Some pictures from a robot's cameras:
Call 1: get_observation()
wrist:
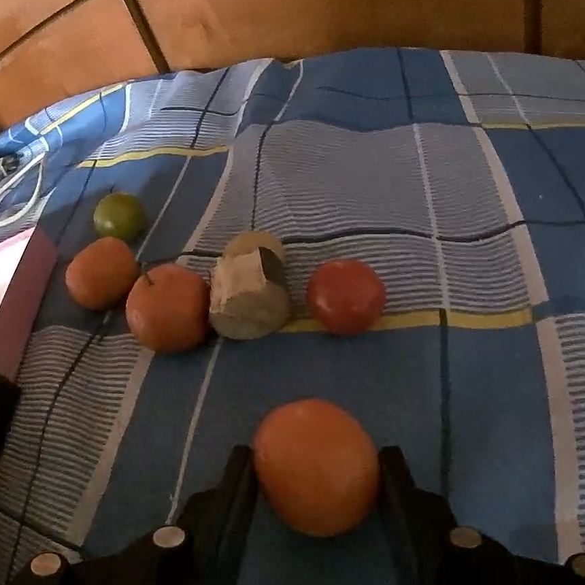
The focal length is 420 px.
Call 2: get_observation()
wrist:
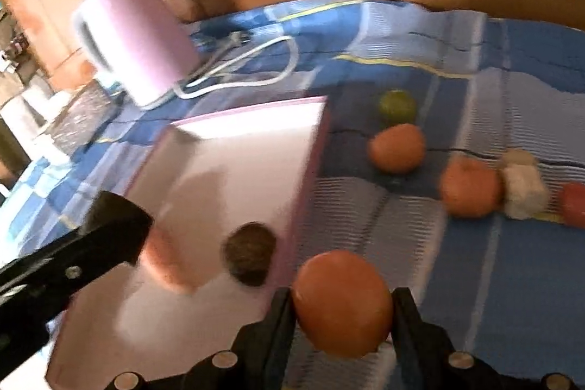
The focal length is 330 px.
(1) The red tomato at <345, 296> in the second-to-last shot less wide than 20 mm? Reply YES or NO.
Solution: NO
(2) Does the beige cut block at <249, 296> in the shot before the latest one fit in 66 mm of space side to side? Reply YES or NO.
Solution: YES
